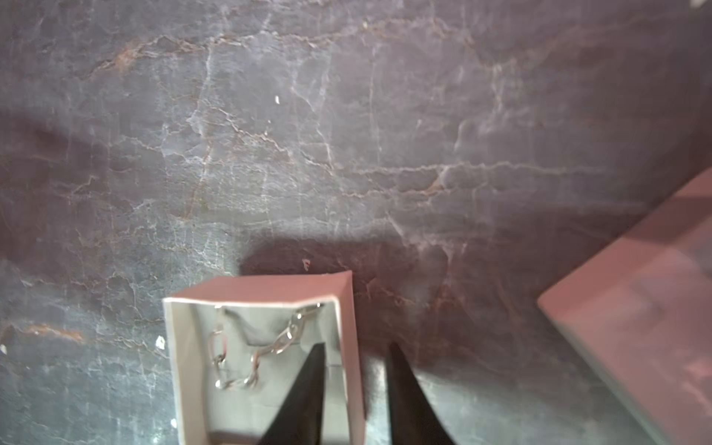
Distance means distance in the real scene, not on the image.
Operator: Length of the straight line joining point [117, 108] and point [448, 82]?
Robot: approximately 192 millimetres
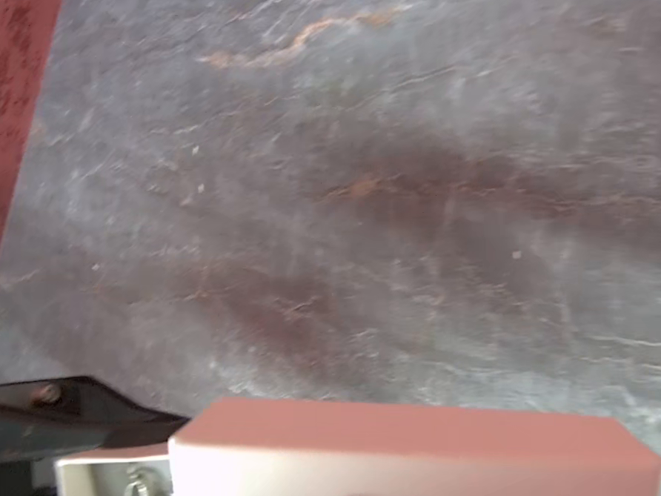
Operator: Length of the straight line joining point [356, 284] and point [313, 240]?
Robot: approximately 44 millimetres
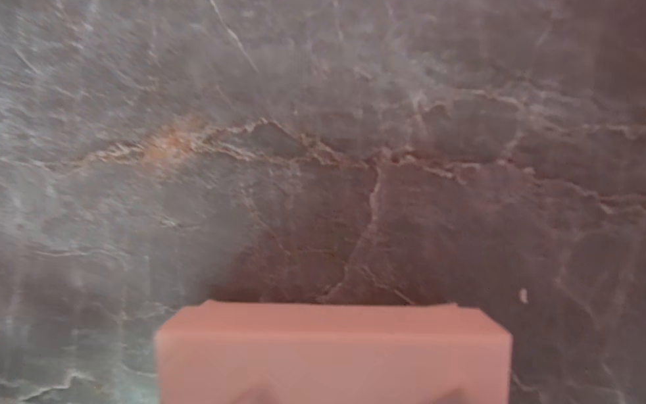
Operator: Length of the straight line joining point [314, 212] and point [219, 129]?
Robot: approximately 36 millimetres
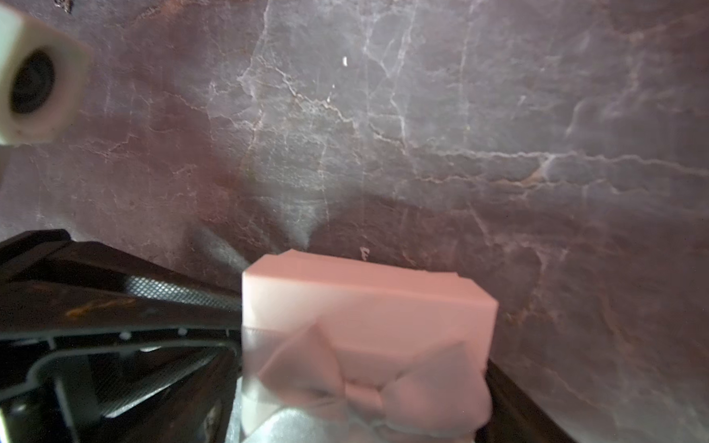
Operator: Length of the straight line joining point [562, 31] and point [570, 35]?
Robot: approximately 3 millimetres
